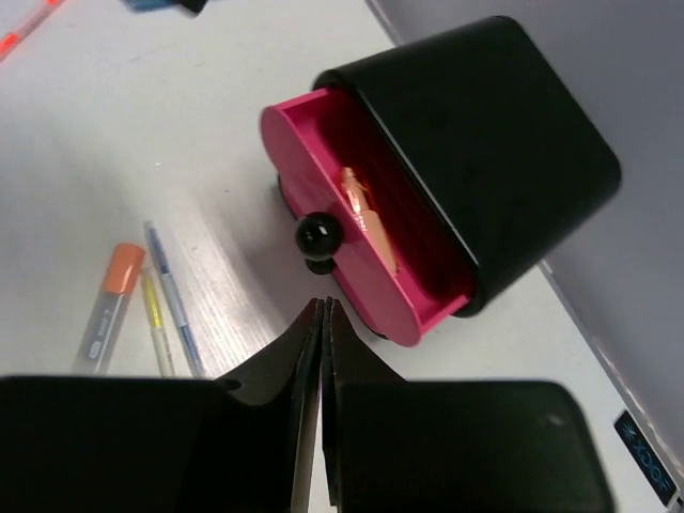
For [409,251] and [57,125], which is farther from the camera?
[57,125]

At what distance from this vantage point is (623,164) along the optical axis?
1.361 feet

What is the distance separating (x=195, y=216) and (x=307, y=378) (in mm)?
342

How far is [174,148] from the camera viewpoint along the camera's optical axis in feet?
1.333

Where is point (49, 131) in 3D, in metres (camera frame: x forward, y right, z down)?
(0.370, -0.262, -0.117)

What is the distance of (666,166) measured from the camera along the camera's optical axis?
1.266 ft

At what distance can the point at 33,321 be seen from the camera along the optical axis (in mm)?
323

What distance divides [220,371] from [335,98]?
0.240 meters

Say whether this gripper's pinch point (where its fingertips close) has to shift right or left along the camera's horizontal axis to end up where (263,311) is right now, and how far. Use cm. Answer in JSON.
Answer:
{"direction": "left", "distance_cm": 6.7}

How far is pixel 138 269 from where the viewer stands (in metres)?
0.354

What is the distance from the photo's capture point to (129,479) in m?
0.029

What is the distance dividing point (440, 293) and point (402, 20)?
43.6 cm

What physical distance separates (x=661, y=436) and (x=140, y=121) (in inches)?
27.62

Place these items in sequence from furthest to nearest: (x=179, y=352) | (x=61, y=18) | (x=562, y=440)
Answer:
(x=61, y=18)
(x=179, y=352)
(x=562, y=440)

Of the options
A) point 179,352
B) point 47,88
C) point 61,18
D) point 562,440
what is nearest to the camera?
point 562,440

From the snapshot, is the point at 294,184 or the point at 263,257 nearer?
the point at 294,184

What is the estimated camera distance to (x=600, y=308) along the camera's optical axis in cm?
51.1

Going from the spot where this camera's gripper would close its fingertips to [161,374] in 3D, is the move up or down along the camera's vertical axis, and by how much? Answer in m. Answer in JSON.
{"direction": "down", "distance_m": 0.075}

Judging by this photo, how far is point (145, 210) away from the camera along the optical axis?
1.243 feet

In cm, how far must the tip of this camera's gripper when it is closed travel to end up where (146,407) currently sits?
11.7

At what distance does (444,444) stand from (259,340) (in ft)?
1.187

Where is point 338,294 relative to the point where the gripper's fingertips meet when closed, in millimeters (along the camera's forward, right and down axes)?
(268, 2, 15)

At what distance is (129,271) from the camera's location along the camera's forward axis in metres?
0.343

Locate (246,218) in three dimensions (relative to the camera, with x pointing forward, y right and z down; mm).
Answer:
(410, -94, -43)

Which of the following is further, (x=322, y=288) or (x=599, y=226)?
(x=599, y=226)

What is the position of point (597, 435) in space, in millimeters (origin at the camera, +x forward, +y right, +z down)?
(479, 296, 200)

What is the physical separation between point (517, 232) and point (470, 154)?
0.061 meters
